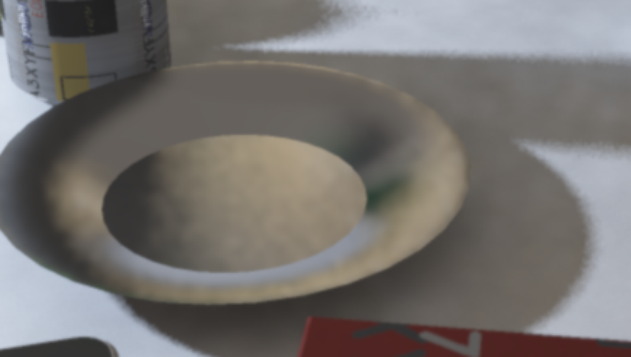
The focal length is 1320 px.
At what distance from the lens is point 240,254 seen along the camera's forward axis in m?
0.42

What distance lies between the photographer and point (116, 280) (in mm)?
385

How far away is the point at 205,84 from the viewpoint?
19.56 inches

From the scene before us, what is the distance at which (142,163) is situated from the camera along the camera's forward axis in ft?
1.53

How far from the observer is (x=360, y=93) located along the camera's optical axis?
0.49 m

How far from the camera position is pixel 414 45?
1.831 ft

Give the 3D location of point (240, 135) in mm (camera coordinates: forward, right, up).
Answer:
(483, -27, 16)

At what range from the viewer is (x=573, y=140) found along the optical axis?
48.5 cm

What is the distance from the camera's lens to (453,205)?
414mm

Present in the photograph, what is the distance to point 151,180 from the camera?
456 mm
